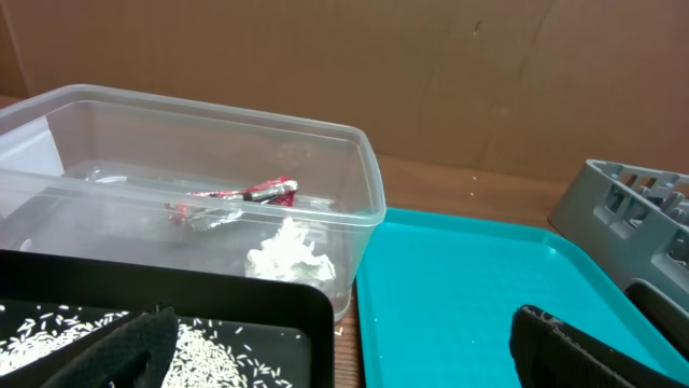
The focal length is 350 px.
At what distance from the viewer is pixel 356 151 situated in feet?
1.22

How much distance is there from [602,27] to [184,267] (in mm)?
665

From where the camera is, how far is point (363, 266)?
360 millimetres

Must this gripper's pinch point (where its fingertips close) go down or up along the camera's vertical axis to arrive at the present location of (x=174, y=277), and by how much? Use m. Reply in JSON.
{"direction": "down", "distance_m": 0.027}

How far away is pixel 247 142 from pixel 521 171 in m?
0.52

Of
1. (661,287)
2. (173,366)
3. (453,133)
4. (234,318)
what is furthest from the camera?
(453,133)

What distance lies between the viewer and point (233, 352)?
0.831ft

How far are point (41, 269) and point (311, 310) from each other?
0.643 ft

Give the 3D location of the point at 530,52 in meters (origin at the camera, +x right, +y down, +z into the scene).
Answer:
(0.293, -0.226, 0.551)

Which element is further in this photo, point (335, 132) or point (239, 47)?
point (239, 47)

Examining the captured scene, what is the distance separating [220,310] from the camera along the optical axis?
27.2 centimetres

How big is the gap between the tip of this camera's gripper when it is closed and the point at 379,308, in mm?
238

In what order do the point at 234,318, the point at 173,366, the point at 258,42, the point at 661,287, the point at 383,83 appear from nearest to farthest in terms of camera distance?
the point at 173,366 < the point at 234,318 < the point at 661,287 < the point at 258,42 < the point at 383,83

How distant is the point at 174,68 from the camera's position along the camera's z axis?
1.810ft

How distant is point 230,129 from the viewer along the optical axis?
39.1cm

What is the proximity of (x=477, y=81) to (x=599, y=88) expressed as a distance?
0.698ft

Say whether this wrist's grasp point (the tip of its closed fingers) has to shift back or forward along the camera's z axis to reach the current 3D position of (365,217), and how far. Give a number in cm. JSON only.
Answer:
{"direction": "forward", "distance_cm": 15.7}

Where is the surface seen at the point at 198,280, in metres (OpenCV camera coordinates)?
(-0.109, 0.063, 0.258)

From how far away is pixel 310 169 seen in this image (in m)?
0.42

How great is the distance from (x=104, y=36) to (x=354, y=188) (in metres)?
0.47

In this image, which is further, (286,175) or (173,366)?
(286,175)

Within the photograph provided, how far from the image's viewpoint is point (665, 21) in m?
0.53

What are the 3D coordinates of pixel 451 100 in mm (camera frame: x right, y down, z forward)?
(178, -158, 587)

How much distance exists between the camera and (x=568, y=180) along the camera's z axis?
0.68 meters

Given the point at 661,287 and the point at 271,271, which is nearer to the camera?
the point at 271,271

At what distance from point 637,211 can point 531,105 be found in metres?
0.26

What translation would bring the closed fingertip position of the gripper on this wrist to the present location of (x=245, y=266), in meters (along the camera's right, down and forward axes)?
(-0.076, 0.022, 0.175)
